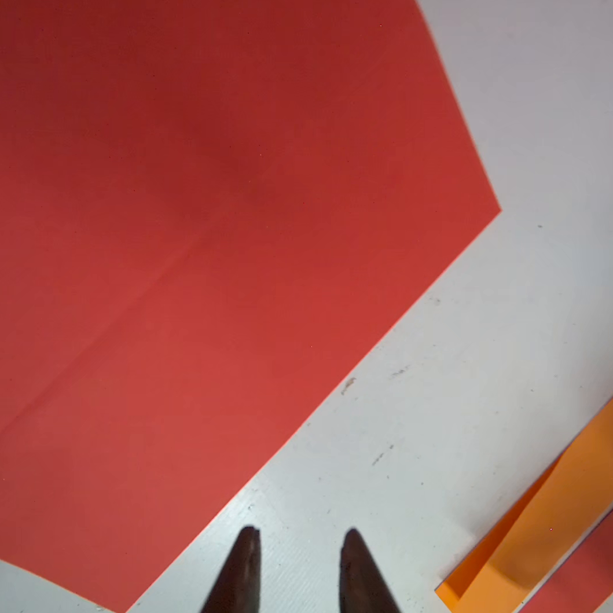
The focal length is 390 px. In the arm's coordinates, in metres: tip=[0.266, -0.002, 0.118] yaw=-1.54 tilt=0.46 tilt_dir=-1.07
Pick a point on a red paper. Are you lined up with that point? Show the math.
Red paper: pixel (99, 215)
Spot straight below the gripper: (208, 388)
Offset right in the picture ≈ -0.038 m
Offset up in the picture ≈ 0.075 m
Picture right, in the arm's axes = (cos(yaw), sin(yaw)) = (cos(-1.54), sin(-1.54)) = (0.031, -1.000)
Picture up, in the arm's axes = (-sin(yaw), cos(yaw)) = (1.000, 0.031)
Move = offset right × picture right + offset up × picture up = -0.038 × (0.031, -1.000) + 0.075 × (1.000, 0.031) = (0.074, 0.040) m
Goal = tip + move = (0.266, -0.002) + (0.074, 0.040) = (0.340, 0.038) m
Length of the move = √(0.074² + 0.040²) = 0.084 m
Lined up (within 0.02 m)? 0.084 ≥ 0.02, so no
